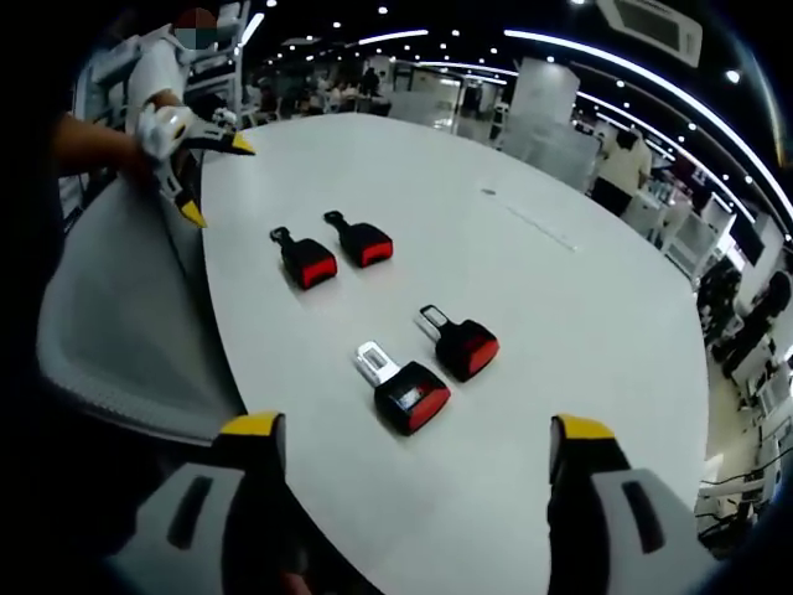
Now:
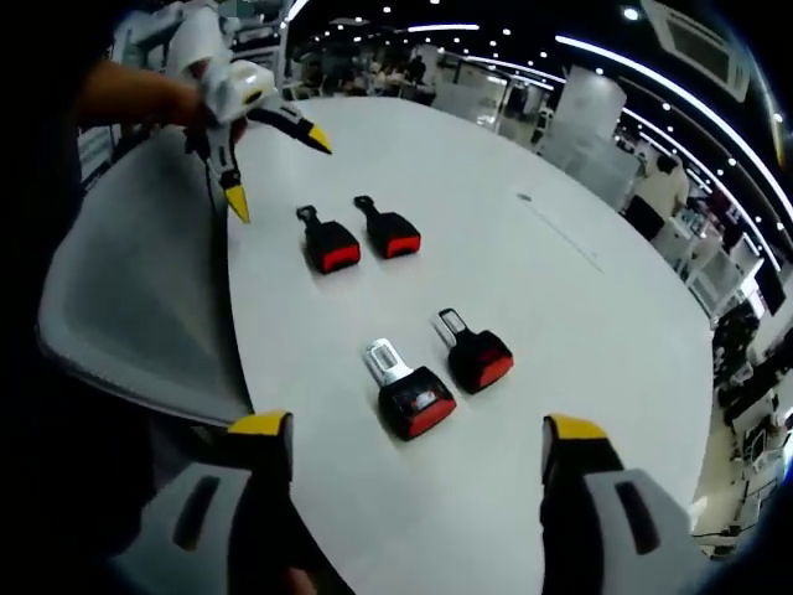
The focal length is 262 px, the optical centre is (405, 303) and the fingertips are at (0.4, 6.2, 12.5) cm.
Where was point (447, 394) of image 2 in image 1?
[440, 384]
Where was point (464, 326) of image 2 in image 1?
[445, 319]
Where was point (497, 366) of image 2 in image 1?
[484, 351]
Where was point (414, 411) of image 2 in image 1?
[411, 405]
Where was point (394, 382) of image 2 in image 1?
[387, 380]
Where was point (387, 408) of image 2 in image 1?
[384, 406]
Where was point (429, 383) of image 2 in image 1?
[421, 376]
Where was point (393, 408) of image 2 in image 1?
[390, 405]
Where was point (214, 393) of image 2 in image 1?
[214, 415]
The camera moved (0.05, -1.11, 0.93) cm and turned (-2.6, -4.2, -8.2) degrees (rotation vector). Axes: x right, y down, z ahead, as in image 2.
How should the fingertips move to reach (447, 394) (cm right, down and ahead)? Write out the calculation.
Match in image 1: (440, 384)
Lens distortion: too large to triangulate
Depth by eye ≈ 19.5 cm
Right of the camera ≈ 3.3 cm
Down from the camera ≈ 7.2 cm
From the fingertips = (right, down, depth) − fingertips = (3.3, 7.2, 19.5) − (0.4, 6.2, 12.5) = (2.9, 1.0, 7.0) cm
If I closed now, would that point be between the fingertips? no
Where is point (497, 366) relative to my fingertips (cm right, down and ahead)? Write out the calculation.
Match in image 1: (484, 351)
Lens distortion: too large to triangulate
Depth by eye ≈ 21.7 cm
Right of the camera ≈ 8.1 cm
Down from the camera ≈ 5.6 cm
From the fingertips = (right, down, depth) − fingertips = (8.1, 5.6, 21.7) − (0.4, 6.2, 12.5) = (7.7, -0.6, 9.2) cm
If I closed now, would that point be between the fingertips? no
